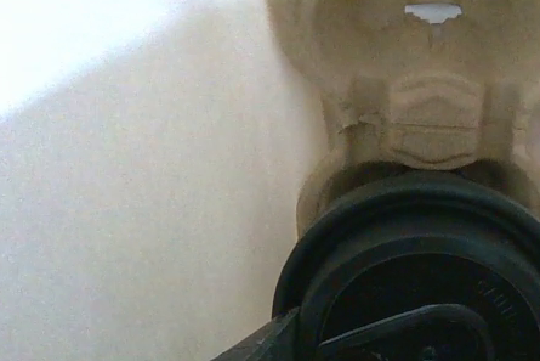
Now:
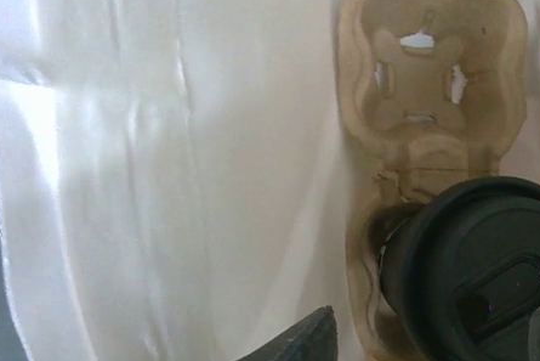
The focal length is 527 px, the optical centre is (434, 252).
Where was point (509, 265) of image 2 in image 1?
moved
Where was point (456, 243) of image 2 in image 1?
moved
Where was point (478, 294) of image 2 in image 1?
moved
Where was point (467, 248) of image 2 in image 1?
moved
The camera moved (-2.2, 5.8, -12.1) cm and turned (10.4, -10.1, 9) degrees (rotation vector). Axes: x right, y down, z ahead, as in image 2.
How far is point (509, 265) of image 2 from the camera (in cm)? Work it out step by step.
Same point in image 1: it moved, so can't triangulate
Depth ≈ 14.9 cm
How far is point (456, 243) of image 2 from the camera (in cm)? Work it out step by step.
Same point in image 1: it moved, so can't triangulate
Depth ≈ 14.5 cm
